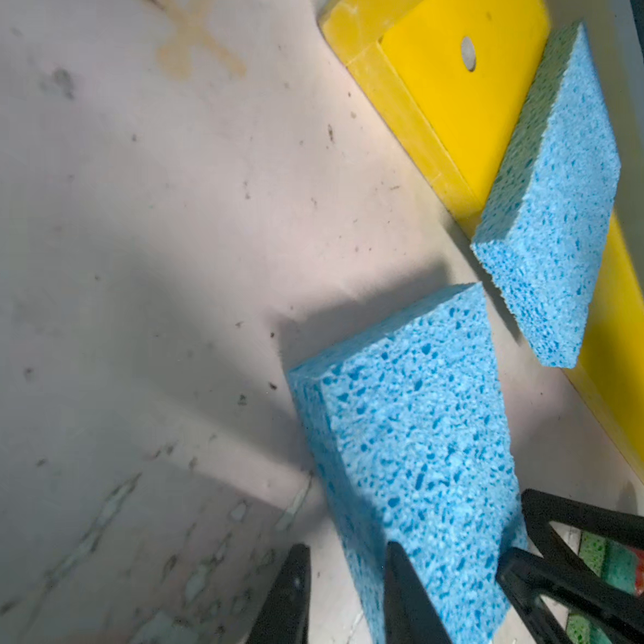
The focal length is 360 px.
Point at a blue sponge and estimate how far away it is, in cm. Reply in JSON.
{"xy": [539, 239], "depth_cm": 13.3}
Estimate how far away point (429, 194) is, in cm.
13.3
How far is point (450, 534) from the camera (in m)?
0.106
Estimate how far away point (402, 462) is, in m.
0.094
